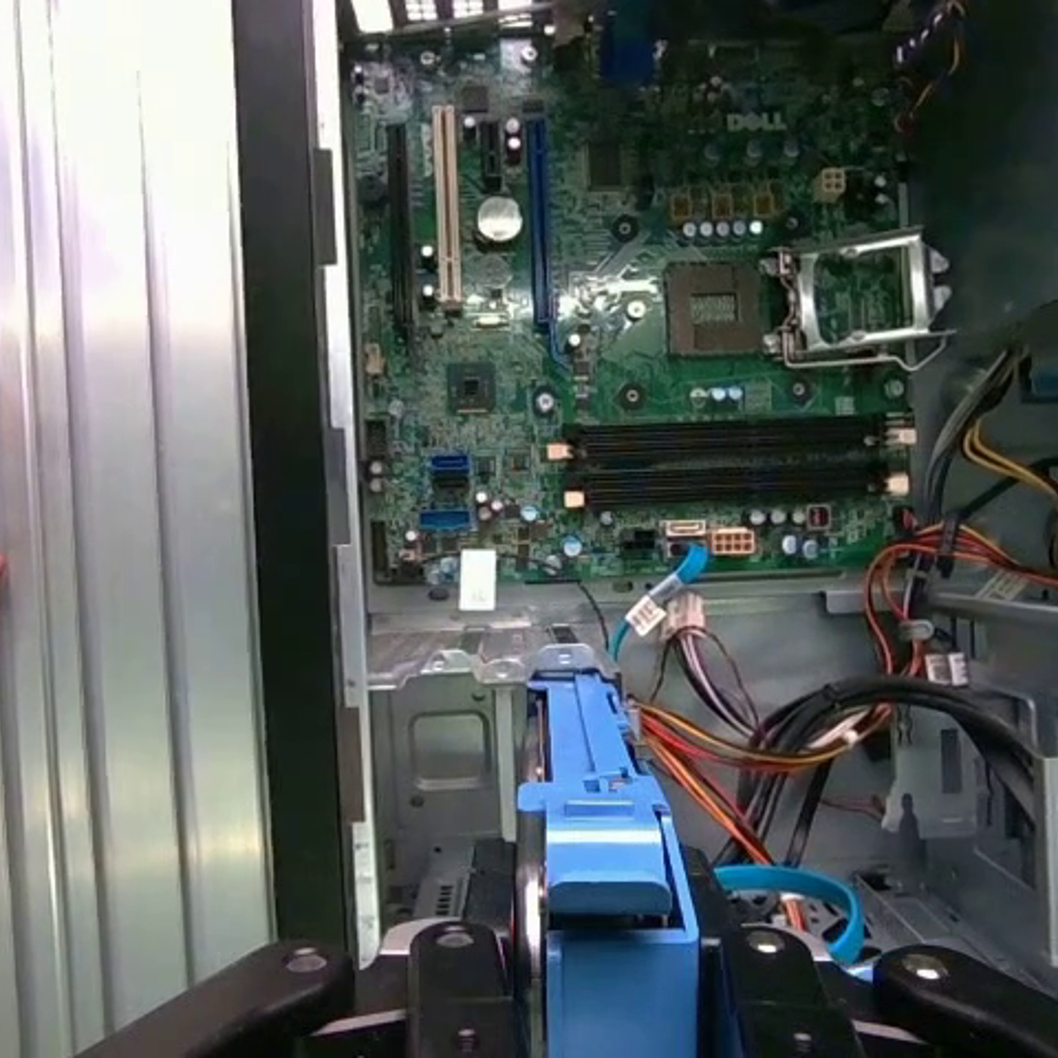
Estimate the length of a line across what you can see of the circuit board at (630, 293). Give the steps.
Real span ≈ 21.9 cm
Opposite edges: (625, 86), (639, 573)
Apparent span = √((639 − 625)² + (573 − 86)²) = 487 px
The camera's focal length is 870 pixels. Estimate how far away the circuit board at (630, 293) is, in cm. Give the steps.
Depth = focal length × real span / apparent span = 870 × 21.9 / 487 = 39.1 cm
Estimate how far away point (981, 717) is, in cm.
30.6
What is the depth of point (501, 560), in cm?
38.9
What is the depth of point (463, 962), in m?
0.103
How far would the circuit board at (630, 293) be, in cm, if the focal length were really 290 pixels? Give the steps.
Depth = focal length × real span / apparent span = 290 × 21.9 / 487 = 13.0 cm
